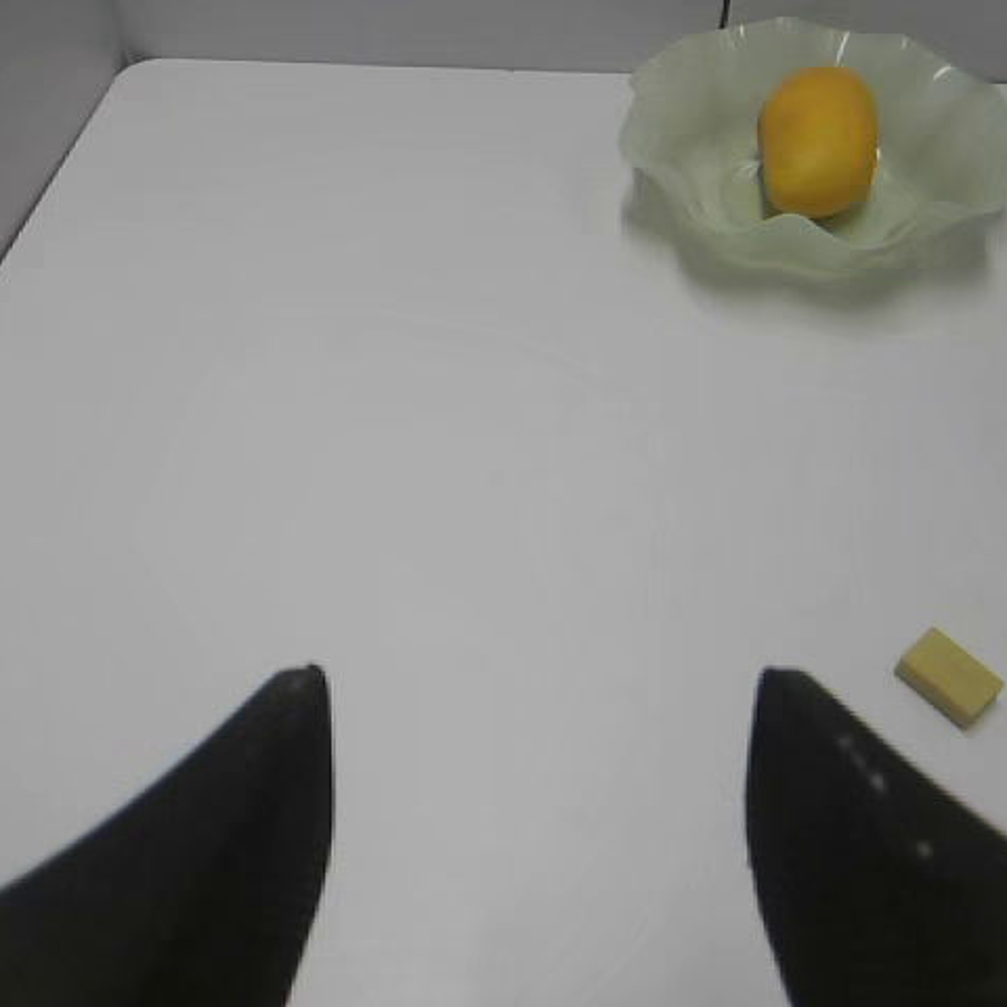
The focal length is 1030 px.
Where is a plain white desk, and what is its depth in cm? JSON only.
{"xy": [370, 420], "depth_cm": 48.1}
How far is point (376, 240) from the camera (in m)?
0.571
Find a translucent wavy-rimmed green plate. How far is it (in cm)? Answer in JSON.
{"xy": [682, 145], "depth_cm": 59.5}
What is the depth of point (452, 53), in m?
0.685
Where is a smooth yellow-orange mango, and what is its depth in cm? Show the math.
Pixel: (819, 137)
Endpoints: (758, 148), (877, 148)
Span in the image = 877 - 758 = 119 px
True span ≈ 6.3 cm
Depth = focal length * true span / span in the image = 1030 * 6.3 / 119 = 54.5 cm
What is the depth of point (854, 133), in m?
0.552
